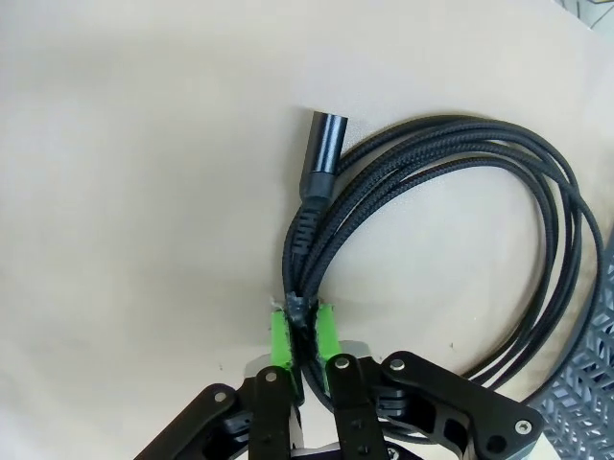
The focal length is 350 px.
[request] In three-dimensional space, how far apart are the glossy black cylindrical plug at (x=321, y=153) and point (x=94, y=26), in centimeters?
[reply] 10.5 cm
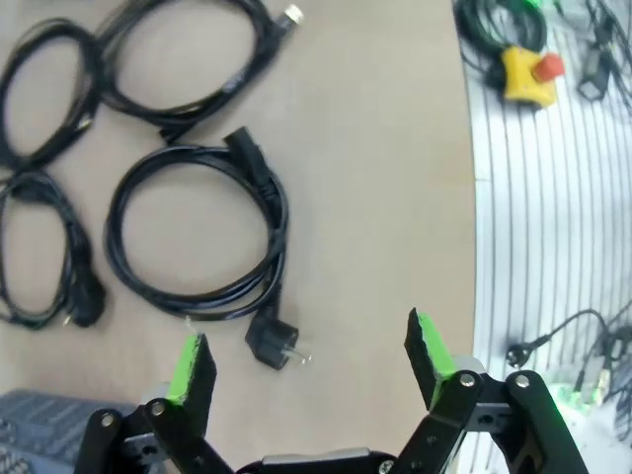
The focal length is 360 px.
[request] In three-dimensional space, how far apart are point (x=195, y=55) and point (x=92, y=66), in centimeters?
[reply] 10.7 cm
